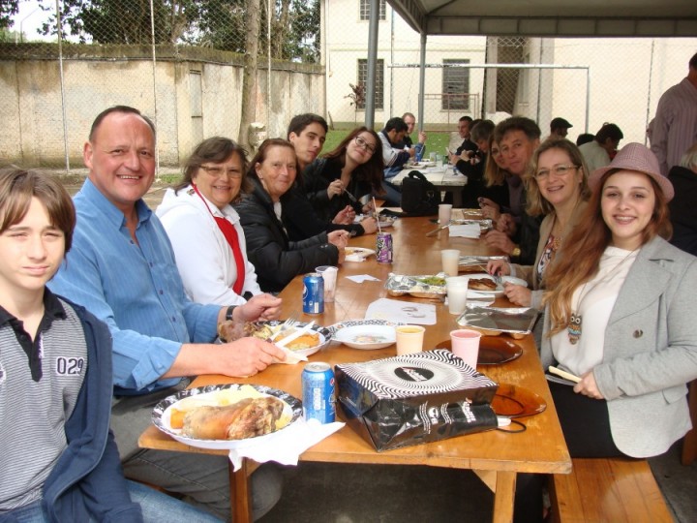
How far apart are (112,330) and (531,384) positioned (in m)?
1.27

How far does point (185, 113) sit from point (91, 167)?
10.4 meters

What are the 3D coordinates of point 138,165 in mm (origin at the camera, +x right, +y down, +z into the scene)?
(-748, -344, 2398)

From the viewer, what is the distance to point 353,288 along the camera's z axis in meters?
3.04

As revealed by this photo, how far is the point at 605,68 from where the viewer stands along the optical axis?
553 inches

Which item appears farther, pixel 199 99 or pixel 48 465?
pixel 199 99

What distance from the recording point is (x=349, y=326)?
2348 mm

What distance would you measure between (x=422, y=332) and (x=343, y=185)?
11.8ft

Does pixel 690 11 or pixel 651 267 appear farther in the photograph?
pixel 690 11

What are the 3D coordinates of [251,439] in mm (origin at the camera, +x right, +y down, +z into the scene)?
(-224, 410, 1550)

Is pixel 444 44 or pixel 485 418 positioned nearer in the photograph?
pixel 485 418

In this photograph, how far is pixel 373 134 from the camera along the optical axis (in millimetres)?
5645

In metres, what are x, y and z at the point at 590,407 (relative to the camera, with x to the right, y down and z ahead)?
(0.79, 0.48, 2.20)

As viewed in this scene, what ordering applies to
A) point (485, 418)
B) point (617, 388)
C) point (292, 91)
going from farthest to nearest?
point (292, 91) > point (617, 388) > point (485, 418)

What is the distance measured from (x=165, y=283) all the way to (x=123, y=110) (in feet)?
2.11

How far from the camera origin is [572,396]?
7.41 feet

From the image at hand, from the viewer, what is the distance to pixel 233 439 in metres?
1.54

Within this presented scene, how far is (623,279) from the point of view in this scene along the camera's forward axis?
229cm

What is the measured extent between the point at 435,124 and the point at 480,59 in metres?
2.52

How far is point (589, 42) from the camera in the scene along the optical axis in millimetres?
14266

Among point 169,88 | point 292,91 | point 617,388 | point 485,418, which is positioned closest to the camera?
point 485,418

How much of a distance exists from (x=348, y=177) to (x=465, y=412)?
172 inches

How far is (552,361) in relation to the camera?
249 cm
